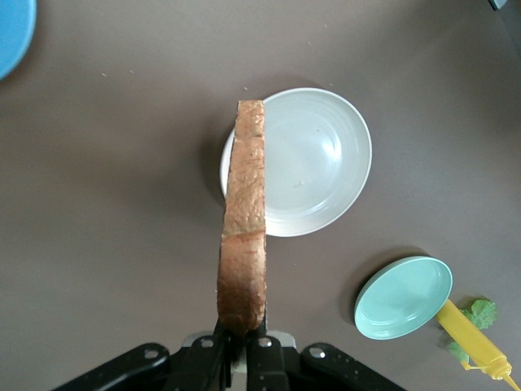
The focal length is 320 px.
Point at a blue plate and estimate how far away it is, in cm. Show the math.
Pixel: (408, 292)
Edges: (357, 327), (447, 267)
Apparent span = √((447 - 357)² + (327 - 267)²) = 108 px
Actual span ≈ 19.9 cm
Depth = focal length × actual span / apparent span = 320 × 19.9 / 108 = 59.0 cm
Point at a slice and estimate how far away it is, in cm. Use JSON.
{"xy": [241, 277], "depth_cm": 11.6}
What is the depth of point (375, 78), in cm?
39.3
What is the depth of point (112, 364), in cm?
10.4
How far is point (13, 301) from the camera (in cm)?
41.3
